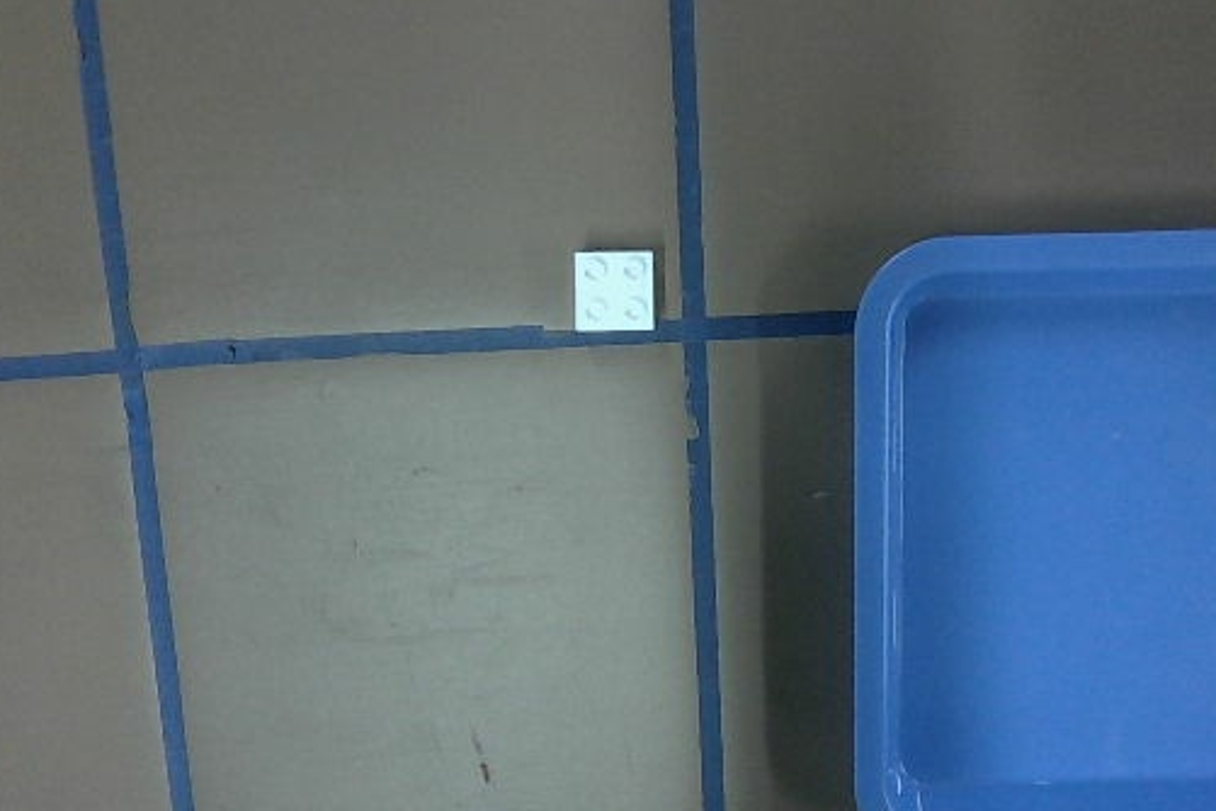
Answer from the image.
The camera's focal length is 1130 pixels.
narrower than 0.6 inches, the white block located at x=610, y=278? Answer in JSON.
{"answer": false}
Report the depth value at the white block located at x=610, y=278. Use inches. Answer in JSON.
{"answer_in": 18.2}
